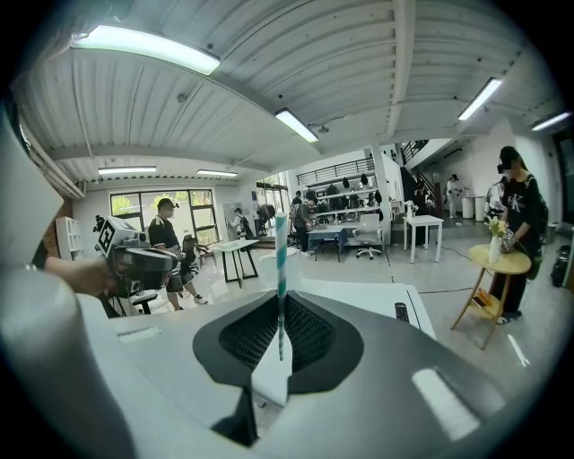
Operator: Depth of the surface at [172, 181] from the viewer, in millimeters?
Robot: approx. 3661 millimeters
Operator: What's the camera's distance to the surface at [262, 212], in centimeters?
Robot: approx. 584.0 centimeters
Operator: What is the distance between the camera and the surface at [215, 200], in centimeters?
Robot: approx. 500.2 centimeters
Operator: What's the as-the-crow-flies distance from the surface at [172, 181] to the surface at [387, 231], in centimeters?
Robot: approx. 657.9 centimeters
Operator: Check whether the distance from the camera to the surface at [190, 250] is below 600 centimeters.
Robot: yes
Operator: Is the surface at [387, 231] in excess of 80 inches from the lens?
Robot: yes
